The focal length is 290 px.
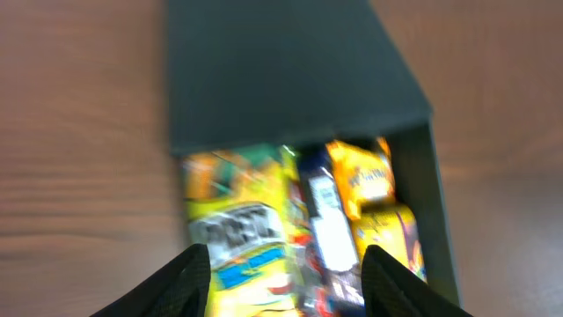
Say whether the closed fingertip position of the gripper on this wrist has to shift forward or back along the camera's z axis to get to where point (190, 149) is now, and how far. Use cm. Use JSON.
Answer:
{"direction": "forward", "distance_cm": 9.2}

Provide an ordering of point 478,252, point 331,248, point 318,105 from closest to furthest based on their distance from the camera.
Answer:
point 318,105
point 331,248
point 478,252

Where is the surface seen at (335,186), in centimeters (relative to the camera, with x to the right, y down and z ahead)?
(4.4, 2.3, 24.1)

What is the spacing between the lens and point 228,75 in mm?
217

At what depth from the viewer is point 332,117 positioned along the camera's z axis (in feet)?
0.677

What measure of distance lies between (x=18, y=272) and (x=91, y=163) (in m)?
0.105

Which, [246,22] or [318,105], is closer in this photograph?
[318,105]

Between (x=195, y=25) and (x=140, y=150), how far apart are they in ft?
0.397

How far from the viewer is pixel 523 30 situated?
1.100ft

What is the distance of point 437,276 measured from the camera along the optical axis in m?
0.234

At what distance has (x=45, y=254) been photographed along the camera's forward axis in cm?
24.0

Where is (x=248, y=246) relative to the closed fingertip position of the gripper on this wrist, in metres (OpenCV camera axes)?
(-0.025, 0.029, 0.111)

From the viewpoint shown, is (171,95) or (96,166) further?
(96,166)

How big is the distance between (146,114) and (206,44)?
8.7cm

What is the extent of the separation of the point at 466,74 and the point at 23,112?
0.441m

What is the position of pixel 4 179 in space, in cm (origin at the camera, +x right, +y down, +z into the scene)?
(-23.6, 1.7, 23.9)

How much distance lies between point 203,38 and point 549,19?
1.334 ft

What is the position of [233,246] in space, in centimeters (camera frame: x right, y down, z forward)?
(-3.7, 6.4, 20.8)

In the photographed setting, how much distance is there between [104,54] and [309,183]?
220mm

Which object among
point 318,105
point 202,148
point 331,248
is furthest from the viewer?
point 331,248

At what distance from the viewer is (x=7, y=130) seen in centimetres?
24.2

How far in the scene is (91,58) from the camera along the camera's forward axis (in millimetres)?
256

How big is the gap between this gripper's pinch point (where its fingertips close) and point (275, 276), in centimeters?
11.9

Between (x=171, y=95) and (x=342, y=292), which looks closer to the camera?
(x=171, y=95)

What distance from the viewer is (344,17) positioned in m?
0.263

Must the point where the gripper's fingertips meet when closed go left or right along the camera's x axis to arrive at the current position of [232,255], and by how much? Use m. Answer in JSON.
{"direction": "left", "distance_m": 0.036}

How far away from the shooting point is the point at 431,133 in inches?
8.60
